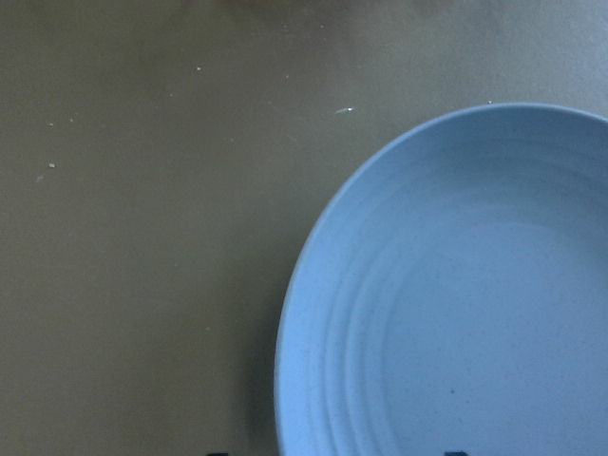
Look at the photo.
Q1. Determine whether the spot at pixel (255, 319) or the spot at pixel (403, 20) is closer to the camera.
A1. spot at pixel (255, 319)

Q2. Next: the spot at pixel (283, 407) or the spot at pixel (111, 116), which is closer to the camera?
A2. spot at pixel (283, 407)

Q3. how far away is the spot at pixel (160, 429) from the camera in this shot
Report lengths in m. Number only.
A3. 0.168

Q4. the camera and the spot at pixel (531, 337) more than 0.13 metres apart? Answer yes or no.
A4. yes

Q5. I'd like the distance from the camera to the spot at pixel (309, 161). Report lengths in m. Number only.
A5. 0.204

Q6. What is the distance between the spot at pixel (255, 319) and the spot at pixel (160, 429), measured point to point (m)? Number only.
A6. 0.054

